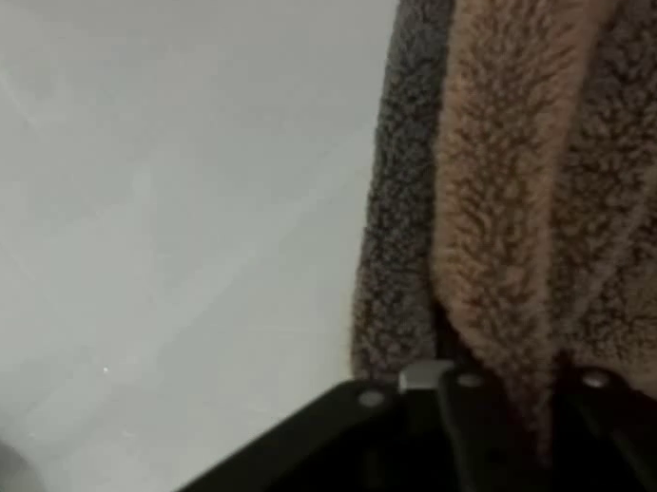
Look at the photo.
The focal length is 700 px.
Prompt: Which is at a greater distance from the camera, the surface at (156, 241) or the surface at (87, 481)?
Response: the surface at (156, 241)

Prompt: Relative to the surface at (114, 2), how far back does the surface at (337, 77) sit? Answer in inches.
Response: 6.7 inches

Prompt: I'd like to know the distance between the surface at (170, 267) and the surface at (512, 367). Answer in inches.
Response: 32.6 inches

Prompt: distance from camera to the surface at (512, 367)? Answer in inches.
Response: 5.2 inches

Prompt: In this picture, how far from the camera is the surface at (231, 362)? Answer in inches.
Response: 30.8 inches

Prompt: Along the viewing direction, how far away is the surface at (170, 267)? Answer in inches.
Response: 36.5 inches

